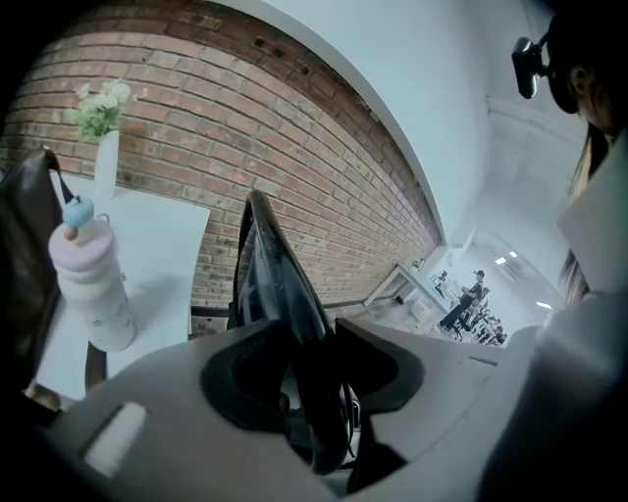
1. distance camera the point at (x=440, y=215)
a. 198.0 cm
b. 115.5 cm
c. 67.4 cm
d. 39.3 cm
b
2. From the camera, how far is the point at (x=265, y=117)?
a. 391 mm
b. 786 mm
a
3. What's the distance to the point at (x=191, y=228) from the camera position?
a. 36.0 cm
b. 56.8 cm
a
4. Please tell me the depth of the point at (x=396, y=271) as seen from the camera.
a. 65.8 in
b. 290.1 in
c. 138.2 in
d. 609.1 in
a
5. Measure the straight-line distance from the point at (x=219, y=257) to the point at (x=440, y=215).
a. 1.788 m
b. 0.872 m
a
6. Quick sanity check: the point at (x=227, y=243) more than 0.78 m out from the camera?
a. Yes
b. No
b
